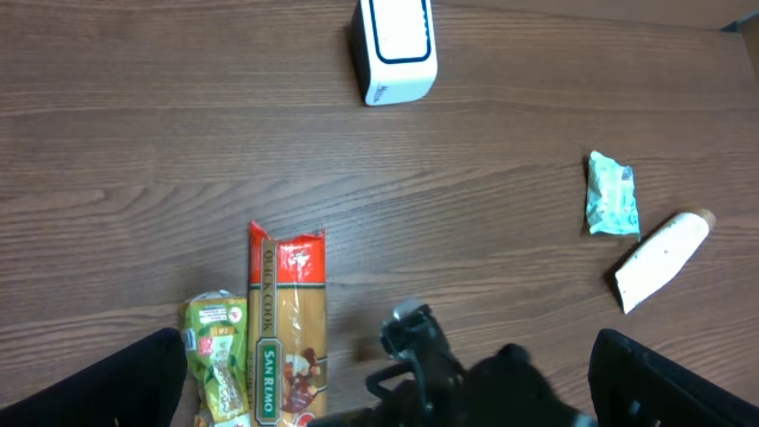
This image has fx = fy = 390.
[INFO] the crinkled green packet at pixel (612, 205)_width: 7.2 cm
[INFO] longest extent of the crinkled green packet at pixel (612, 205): 11.6 cm
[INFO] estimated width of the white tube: 6.2 cm
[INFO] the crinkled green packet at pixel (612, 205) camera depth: 56.3 cm
